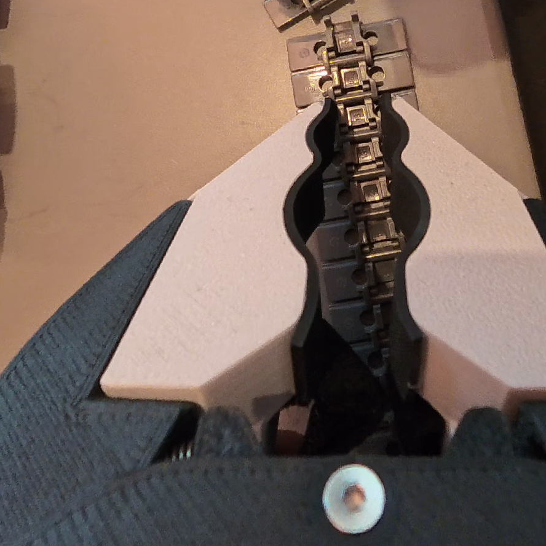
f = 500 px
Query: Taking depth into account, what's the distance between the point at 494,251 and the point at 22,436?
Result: 2.7 inches
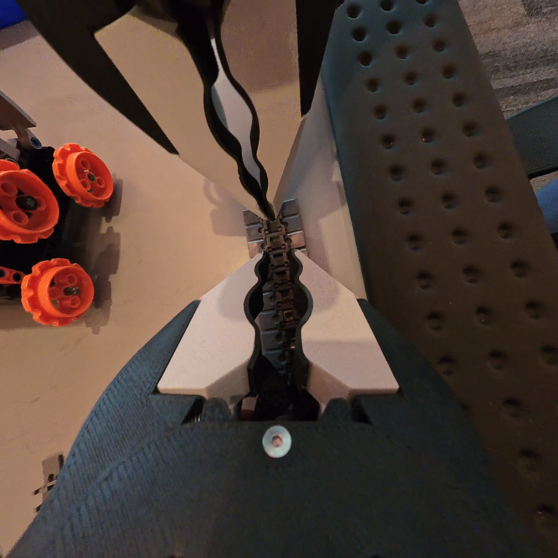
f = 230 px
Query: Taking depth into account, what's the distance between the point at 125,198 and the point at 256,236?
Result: 4.3 inches
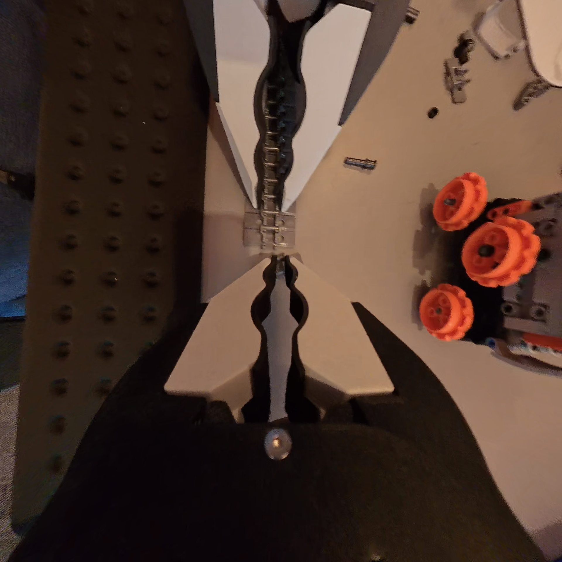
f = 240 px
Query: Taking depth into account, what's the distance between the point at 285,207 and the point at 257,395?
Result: 5.4 inches
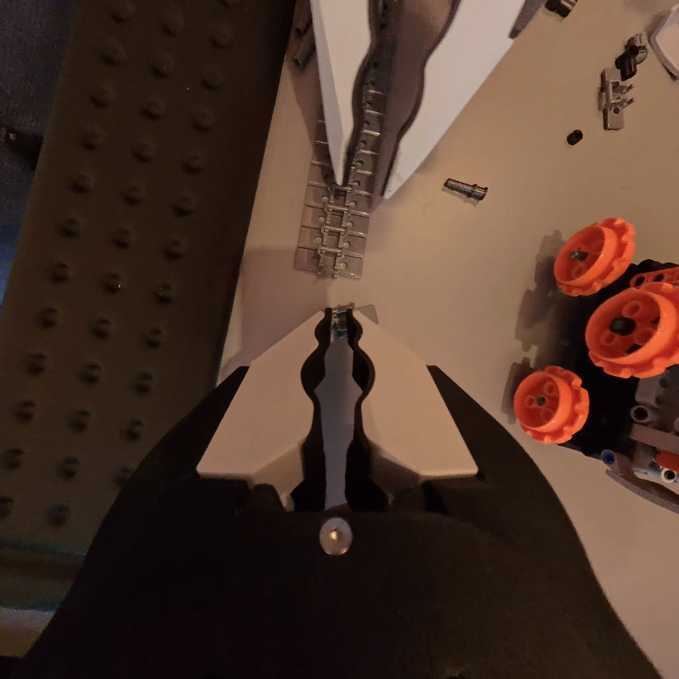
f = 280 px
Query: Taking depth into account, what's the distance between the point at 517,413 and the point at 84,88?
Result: 10.8 inches
